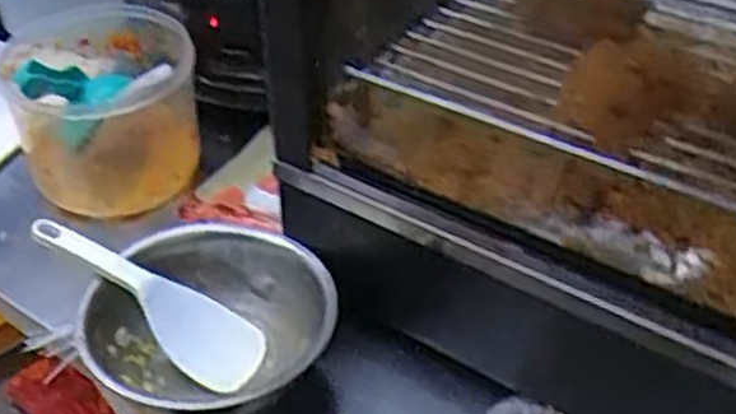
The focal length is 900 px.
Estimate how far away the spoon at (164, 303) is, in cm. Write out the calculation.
Edges: (30, 229), (260, 368)
Physical size across the line of sight ≈ 20.0 cm
Apparent size = sqrt((260 - 30)^2 + (368 - 229)^2) = 269 px
Distance = focal length * physical size / apparent size = 900 * 20.0 / 269 = 66.9 cm
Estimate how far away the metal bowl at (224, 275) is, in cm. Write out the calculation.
Edges: (77, 317), (337, 317)
Physical size across the line of sight ≈ 19.3 cm
Apparent size = 337 - 77 = 260 px
Distance = focal length * physical size / apparent size = 900 * 19.3 / 260 = 66.8 cm
